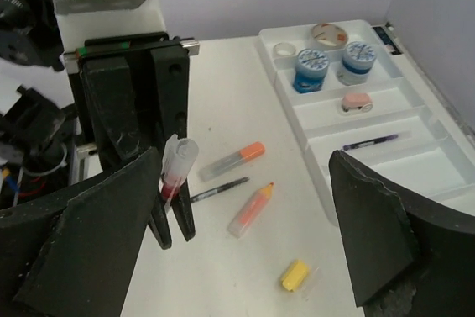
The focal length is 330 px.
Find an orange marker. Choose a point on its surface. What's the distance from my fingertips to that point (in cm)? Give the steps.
Where the fingertips would meet: pixel (244, 156), depth: about 14.9 cm
Orange marker: pixel (247, 213), depth: about 49.8 cm
Forward = object depth - fingertip depth = 49.8 - 14.9 = 34.9 cm
Right of the fingertips: about -1.0 cm
Down from the fingertips: about 12.6 cm
Total distance = sqrt(forward^2 + right^2 + down^2) = sqrt(34.9^2 + (-1.0)^2 + 12.6^2) = 37.1 cm
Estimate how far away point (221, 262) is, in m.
0.462
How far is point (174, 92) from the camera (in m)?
0.203
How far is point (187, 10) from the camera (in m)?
0.737
